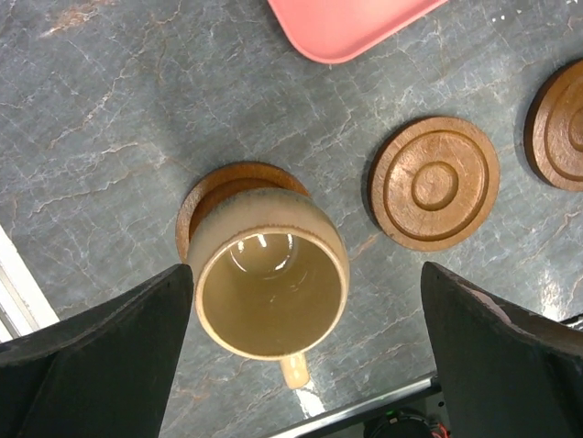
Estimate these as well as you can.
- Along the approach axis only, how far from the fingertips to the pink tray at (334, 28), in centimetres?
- Roughly 19.7 centimetres.
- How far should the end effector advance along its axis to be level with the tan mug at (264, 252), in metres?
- Estimated 0.094 metres.
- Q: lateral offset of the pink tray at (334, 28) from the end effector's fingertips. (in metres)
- 0.020 metres to the right, approximately.
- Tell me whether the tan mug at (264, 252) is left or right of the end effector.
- It's left for the tan mug at (264, 252).
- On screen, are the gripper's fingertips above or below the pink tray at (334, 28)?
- The gripper's fingertips appear below the pink tray at (334, 28) in the photo.
